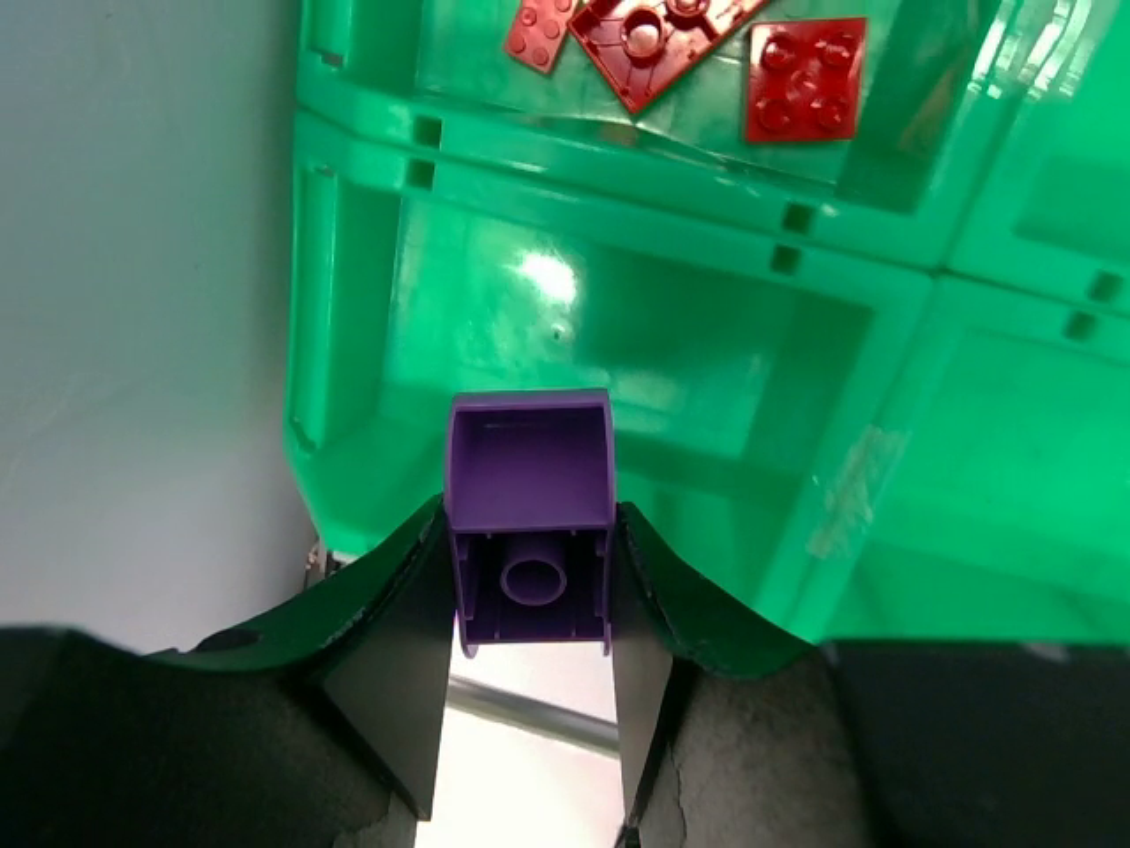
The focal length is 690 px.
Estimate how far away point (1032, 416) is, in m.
0.245
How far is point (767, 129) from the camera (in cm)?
20.5
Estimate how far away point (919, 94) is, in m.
0.173
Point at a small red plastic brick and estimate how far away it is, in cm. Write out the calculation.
Position in the image: (806, 62)
Edges: (749, 80), (860, 80)
Apparent size = 860 − 749 = 111 px
Real size ≈ 3.2 cm
Depth = focal length × real size / apparent size = 690 × 3.2 / 111 = 19.9 cm
